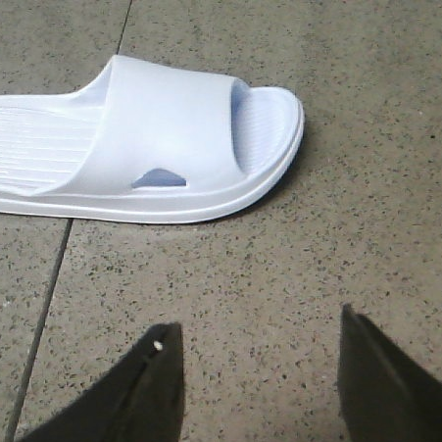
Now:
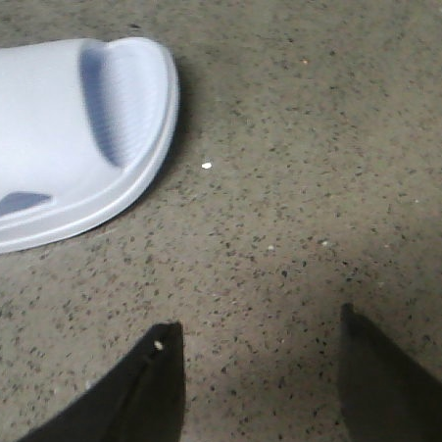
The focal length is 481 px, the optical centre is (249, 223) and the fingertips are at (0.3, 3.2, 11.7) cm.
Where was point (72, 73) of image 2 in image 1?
[223, 96]
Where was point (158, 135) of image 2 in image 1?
[281, 158]
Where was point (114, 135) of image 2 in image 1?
[242, 155]
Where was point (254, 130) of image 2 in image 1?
[356, 179]
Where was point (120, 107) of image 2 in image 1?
[252, 135]
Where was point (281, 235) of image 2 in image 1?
[369, 265]
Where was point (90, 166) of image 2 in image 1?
[223, 165]
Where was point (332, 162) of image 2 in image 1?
[424, 217]
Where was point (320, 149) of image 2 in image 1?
[414, 205]
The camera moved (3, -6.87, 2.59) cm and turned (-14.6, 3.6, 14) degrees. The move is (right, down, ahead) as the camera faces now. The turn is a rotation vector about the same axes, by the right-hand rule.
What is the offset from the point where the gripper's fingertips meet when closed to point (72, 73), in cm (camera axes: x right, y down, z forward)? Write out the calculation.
In image 1: (223, 96)
Lens distortion: small
With the camera's turn undone = (223, 96) rotated by (14.6, -3.6, -14) degrees = (139, -33)
Shift in y = -33 − 73 = -106 px
Pixels from centre = -33 − 223 = -256 px
Depth = (focal length × move down − pixels from centre × move ahead) ÷ shift = (481 × (-6.87) − (-256) × 2.59) ÷ (-106) = (-3304.47 − (-663.04)) ÷ (-106) = -2641.43 ÷ (-106) = 24.9 cm
Right of the camera = (x − centre x) × depth ÷ focal length = (72 − 249) × 24.9 ÷ 481 = -9.2 cm
Down from the camera = (y − centre y) × depth ÷ focal length = (73 − 223) × 24.9 ÷ 481 = -7.8 cm
From the fingertips = (right, down, depth) − fingertips = (-9.2, -7.8, 24.9) − (0.3, 3.2, 11.7) = (-9.5, -11.0, 13.2) cm
If I closed now, would that point be between the fingertips? no
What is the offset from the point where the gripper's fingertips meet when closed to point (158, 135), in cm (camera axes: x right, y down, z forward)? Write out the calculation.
In image 1: (281, 158)
Lens distortion: small
With the camera's turn undone = (281, 158) rotated by (14.6, -3.6, -14) degrees = (219, 25)
Shift in y = 25 − 135 = -110 px
Pixels from centre = 25 − 223 = -198 px
Depth = (focal length × move down − pixels from centre × move ahead) ÷ shift = (481 × (-6.87) − (-198) × 2.59) ÷ (-110) = (-3304.47 − (-512.82)) ÷ (-110) = -2791.65 ÷ (-110) = 25.4 cm
Right of the camera = (x − centre x) × depth ÷ focal length = (158 − 249) × 25.4 ÷ 481 = -4.8 cm
Down from the camera = (y − centre y) × depth ÷ focal length = (135 − 223) × 25.4 ÷ 481 = -4.6 cm
From the fingertips = (right, down, depth) − fingertips = (-4.8, -4.6, 25.4) − (0.3, 3.2, 11.7) = (-5.1, -7.8, 13.7) cm
If I closed now, would that point be between the fingertips? no
